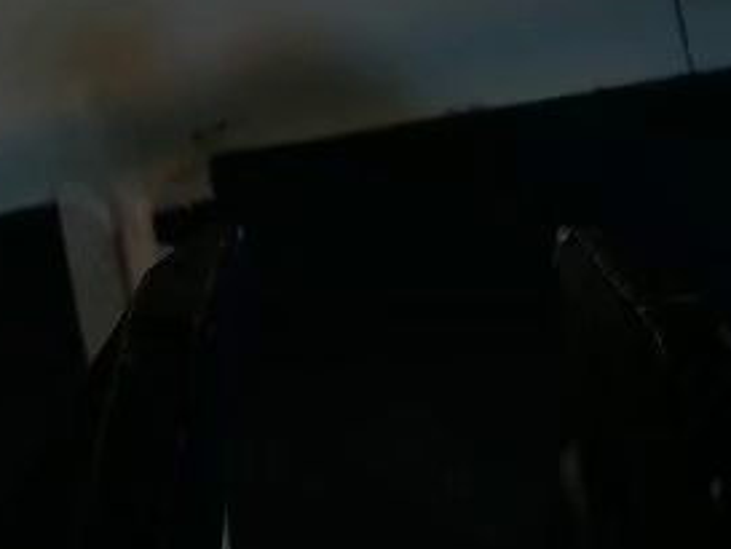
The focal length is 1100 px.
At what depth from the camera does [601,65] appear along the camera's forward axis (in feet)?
2.20

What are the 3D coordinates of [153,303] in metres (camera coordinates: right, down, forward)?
(-0.017, 0.002, 0.089)

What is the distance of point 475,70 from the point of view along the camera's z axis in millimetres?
673

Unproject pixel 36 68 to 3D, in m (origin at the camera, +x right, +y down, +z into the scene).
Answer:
(-0.213, -0.133, 0.687)

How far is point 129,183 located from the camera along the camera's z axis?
678 mm

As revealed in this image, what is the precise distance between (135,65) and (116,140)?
5.0 cm

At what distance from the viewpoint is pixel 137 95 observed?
2.235ft

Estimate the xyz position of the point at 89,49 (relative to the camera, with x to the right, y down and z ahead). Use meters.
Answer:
(-0.178, -0.145, 0.686)

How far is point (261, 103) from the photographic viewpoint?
0.68 metres

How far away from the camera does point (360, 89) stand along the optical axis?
0.68 m

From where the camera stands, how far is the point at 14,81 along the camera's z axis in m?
0.69

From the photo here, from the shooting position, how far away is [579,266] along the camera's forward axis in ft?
0.34

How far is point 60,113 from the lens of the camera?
0.68 meters

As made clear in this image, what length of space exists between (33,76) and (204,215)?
14.7 cm
